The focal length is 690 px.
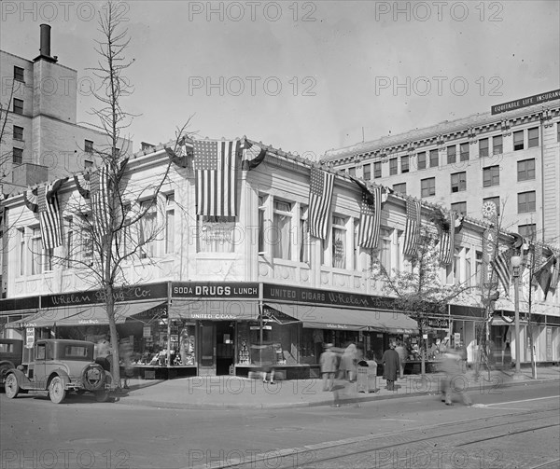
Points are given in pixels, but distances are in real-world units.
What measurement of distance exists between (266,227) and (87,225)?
25.0ft

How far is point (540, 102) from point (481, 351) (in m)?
40.9

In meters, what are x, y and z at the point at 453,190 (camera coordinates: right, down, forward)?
(17.81, -4.51, 70.88)

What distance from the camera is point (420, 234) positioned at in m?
35.8

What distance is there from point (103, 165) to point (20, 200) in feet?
25.7

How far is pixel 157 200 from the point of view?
90.3 ft

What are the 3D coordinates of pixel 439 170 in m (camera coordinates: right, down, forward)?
(16.50, -6.68, 71.44)

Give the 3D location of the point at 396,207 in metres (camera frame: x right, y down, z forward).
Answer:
(5.92, -1.38, 35.12)

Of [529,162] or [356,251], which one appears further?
[529,162]

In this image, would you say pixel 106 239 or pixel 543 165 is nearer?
pixel 106 239

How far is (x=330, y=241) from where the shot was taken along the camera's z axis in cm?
3080

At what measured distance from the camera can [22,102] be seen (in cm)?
6188

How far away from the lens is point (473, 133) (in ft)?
223

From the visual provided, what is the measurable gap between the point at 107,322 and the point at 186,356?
10.7 feet

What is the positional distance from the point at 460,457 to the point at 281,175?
19.2m

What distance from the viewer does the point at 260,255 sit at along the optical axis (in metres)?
27.2

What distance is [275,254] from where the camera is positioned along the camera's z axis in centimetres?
2822

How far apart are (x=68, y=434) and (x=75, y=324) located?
16.9 m

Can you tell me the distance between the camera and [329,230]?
30.7m

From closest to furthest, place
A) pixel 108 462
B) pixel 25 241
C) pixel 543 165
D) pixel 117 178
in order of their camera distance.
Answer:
1. pixel 108 462
2. pixel 117 178
3. pixel 25 241
4. pixel 543 165

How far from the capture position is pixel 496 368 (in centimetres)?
3991

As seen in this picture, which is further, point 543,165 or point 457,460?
point 543,165

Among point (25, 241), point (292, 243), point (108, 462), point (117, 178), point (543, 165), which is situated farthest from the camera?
point (543, 165)
